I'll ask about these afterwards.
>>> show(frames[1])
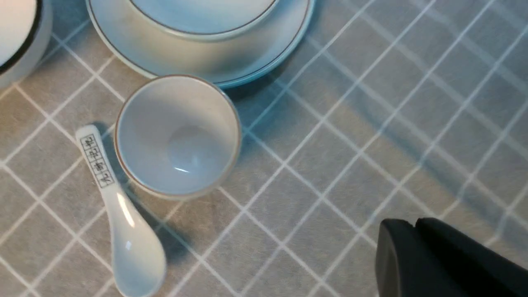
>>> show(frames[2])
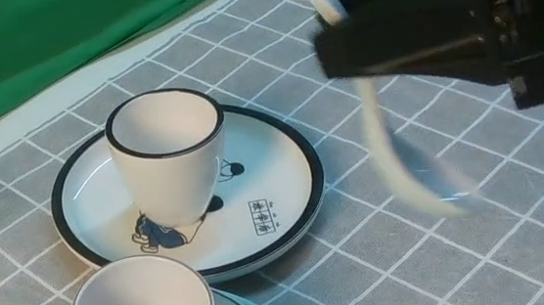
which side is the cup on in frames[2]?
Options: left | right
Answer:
left
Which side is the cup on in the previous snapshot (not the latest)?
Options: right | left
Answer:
left
